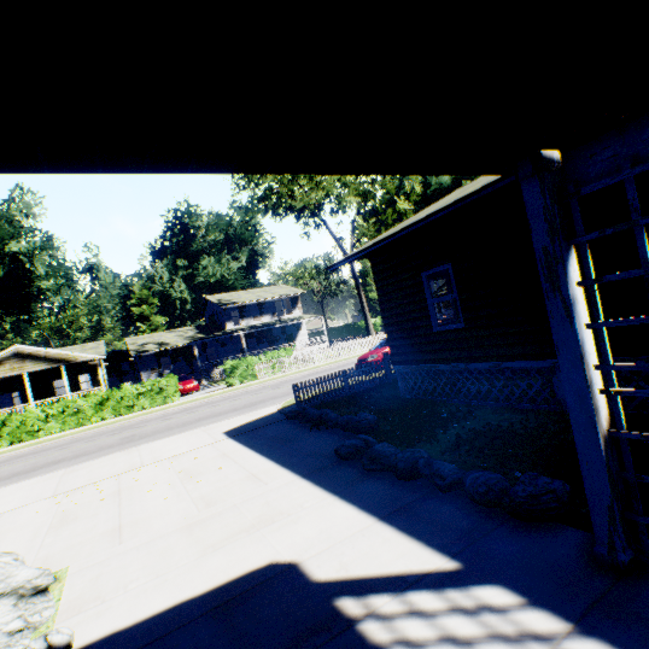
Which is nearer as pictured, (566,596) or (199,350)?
(566,596)

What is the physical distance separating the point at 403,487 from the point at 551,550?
2352mm

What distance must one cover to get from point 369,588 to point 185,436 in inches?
438

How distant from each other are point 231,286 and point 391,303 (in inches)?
2053

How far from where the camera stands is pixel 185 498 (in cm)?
744

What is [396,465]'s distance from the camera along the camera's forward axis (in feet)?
20.1

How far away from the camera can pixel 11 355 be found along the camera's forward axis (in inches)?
1186

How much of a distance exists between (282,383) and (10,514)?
15.7 metres

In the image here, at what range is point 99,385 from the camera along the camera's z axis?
36.9 m

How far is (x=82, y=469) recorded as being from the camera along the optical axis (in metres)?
11.6

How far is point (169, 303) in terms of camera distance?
6154 cm

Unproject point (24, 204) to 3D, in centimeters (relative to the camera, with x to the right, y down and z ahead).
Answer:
(-4370, -1738, 5704)

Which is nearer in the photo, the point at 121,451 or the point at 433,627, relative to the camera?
the point at 433,627

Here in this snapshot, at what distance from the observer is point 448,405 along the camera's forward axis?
10.0 metres

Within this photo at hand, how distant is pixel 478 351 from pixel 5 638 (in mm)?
9107

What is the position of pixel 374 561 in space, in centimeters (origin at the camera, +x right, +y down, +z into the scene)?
(55, 263, 419)

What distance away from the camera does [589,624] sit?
2.86m

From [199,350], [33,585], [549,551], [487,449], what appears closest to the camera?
[549,551]

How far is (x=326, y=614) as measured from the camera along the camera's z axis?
11.6ft

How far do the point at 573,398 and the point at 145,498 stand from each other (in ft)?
26.5

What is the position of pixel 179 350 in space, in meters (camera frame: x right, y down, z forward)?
(-16.23, 2.97, 43.03)

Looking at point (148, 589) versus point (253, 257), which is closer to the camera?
point (148, 589)

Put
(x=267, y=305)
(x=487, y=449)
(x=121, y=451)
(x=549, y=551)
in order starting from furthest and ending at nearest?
(x=267, y=305) > (x=121, y=451) > (x=487, y=449) > (x=549, y=551)
